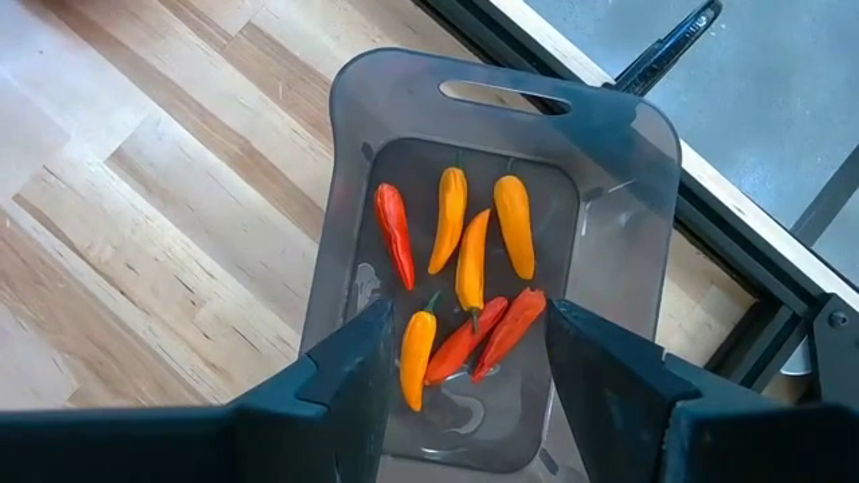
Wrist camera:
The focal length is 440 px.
Lining my fingers up with the thin red pepper near <389, 200> takes a sideways move of 36 mm to the left.
The camera is separated from the thin red pepper near <389, 200> by 233 mm.
